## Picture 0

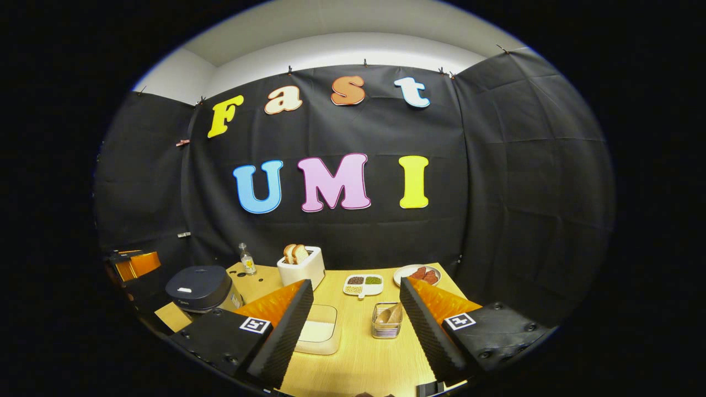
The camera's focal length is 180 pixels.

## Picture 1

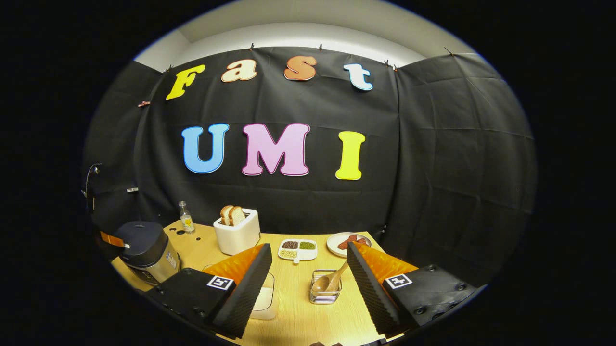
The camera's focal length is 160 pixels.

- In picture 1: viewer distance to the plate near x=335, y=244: 62.6 centimeters
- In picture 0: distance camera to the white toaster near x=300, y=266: 58.5 centimeters
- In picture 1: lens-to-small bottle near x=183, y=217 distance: 55.0 centimeters
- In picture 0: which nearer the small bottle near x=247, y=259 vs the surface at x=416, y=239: the small bottle near x=247, y=259
